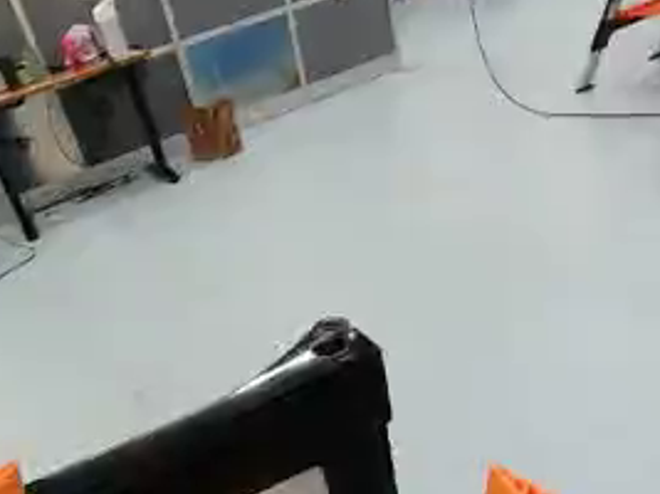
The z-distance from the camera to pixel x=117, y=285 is 236cm.
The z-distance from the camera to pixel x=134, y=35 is 373cm.
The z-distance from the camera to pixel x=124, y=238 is 284cm.
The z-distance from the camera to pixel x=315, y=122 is 404cm.
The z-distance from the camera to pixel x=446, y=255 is 206cm.
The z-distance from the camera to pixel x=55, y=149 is 355cm.
